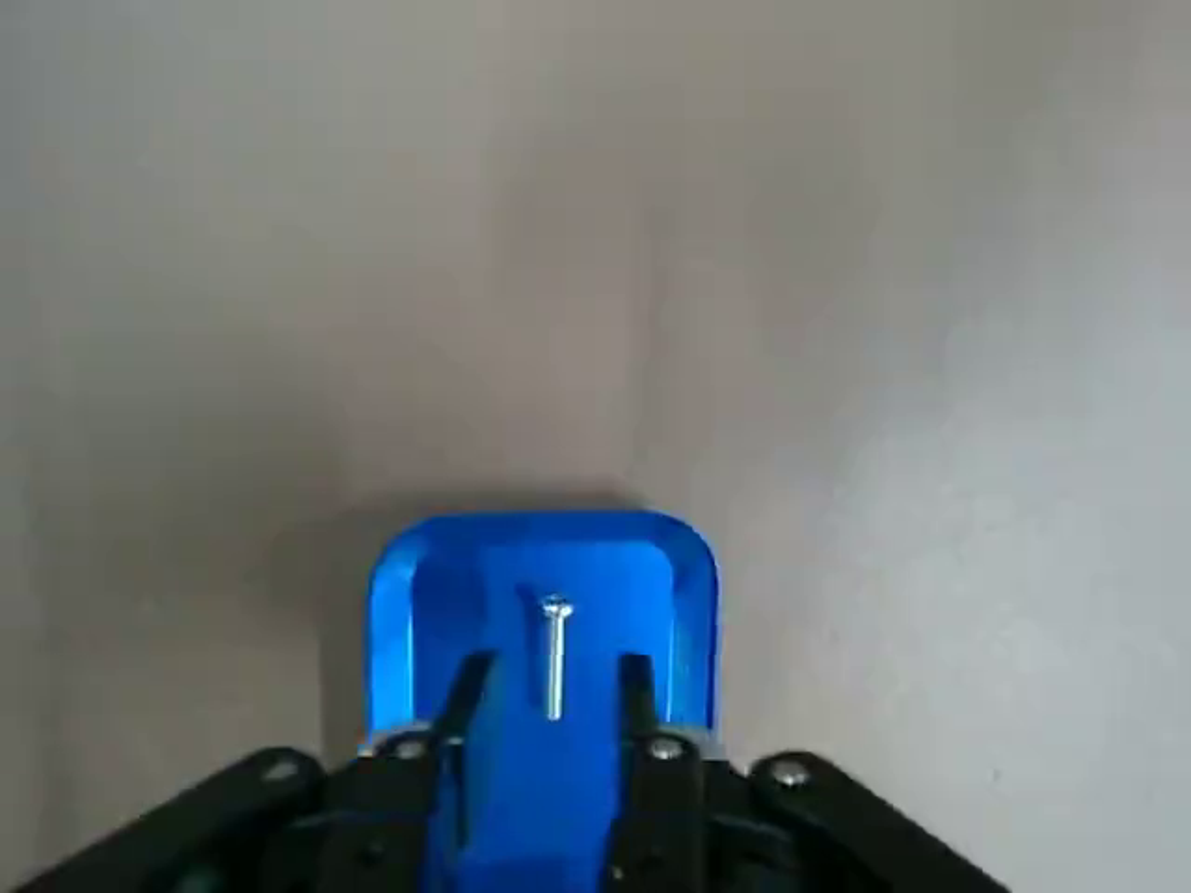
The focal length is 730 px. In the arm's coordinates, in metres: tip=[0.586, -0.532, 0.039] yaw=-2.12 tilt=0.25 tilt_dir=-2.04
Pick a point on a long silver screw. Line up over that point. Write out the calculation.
Long silver screw: pixel (553, 657)
Where the gripper would land: (545, 655)
Gap right in the picture ≈ 0.002 m
Gap up in the picture ≈ -0.001 m
Picture right, in the arm's axes = (cos(yaw), sin(yaw)) = (cos(-2.12), sin(-2.12)) = (-0.522, -0.853)
Picture up, in the arm's axes = (-sin(yaw), cos(yaw)) = (0.853, -0.522)
Move = gap right · picture right + gap up · picture up = 0.002 · (-0.522, -0.853) + (-0.001) · (0.853, -0.522) = (-0.002, -0.001) m
New position = tip + move = (0.586, -0.532) + (-0.002, -0.001) = (0.584, -0.533) m
Distance to move = √((-0.002)² + (-0.001)²) = 0.002 m
Already lined up (within 0.02 m)? 0.002 < 0.02, so yes
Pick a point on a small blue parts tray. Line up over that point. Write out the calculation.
Small blue parts tray: pixel (538, 579)
Where the gripper would land: (545, 655)
Gap right in the picture ≈ -0.001 m
Gap up in the picture ≈ 0.018 m
Picture right, in the arm's axes = (cos(yaw), sin(yaw)) = (cos(-2.12), sin(-2.12)) = (-0.522, -0.853)
Picture up, in the arm's axes = (-sin(yaw), cos(yaw)) = (0.853, -0.522)
Move = gap right · picture right + gap up · picture up = -0.001 · (-0.522, -0.853) + 0.018 · (0.853, -0.522) = (0.016, -0.009) m
New position = tip + move = (0.586, -0.532) + (0.016, -0.009) = (0.602, -0.541) m
Distance to move = √(0.016² + (-0.009)²) = 0.018 m
Already lined up (within 0.02 m)? 0.018 < 0.02, so yes
